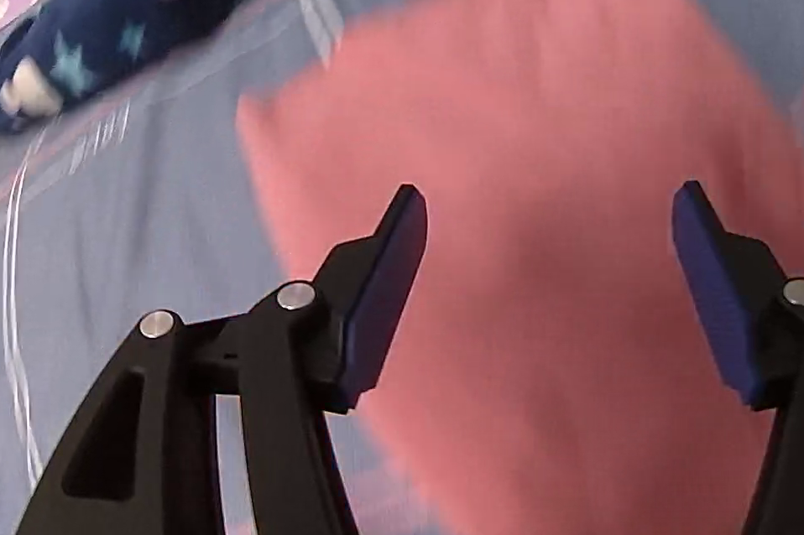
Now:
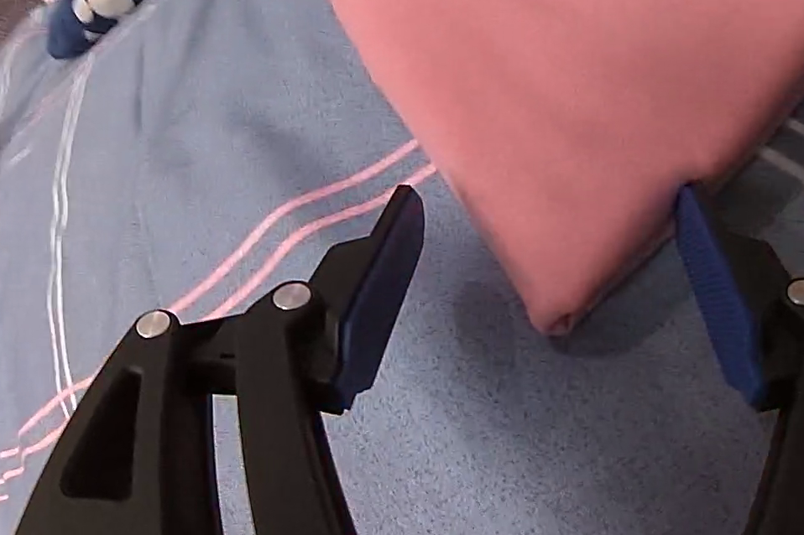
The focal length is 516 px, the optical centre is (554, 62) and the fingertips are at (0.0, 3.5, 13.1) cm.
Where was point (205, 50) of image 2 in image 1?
[151, 263]
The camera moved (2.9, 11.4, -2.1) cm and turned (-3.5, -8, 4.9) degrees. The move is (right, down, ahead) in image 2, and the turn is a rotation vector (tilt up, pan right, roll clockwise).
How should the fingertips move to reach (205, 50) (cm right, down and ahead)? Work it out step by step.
Match in image 1: (151, 263)
Lens distortion: too large to triangulate
Estimated depth ≈ 24.1 cm
Right of the camera ≈ -19.6 cm
Down from the camera ≈ -0.7 cm
Offset = (right, down, depth) - fingertips = (-19.6, -0.7, 24.1) - (0.0, 3.5, 13.1) = (-19.6, -4.2, 11.0) cm
Would the fingertips close on that exact spot? no
